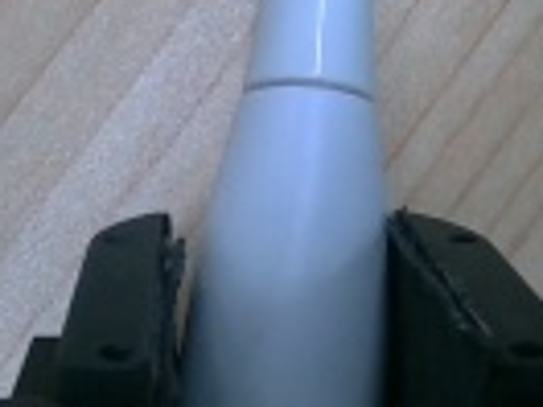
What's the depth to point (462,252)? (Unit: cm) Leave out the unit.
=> 9.0
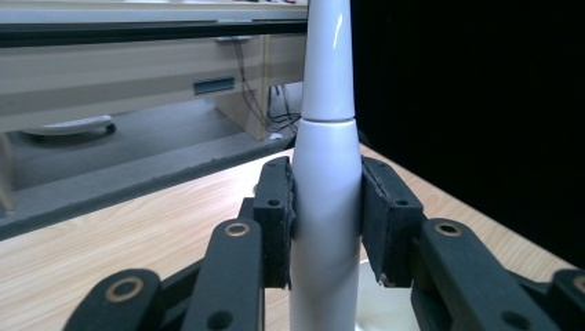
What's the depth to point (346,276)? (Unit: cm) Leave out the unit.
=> 10.2
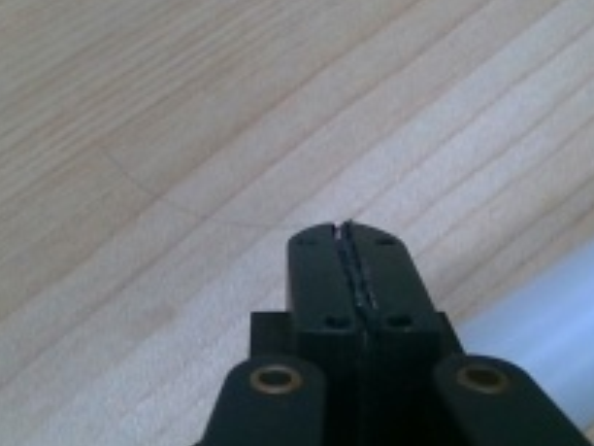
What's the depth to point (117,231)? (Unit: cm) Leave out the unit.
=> 12.9
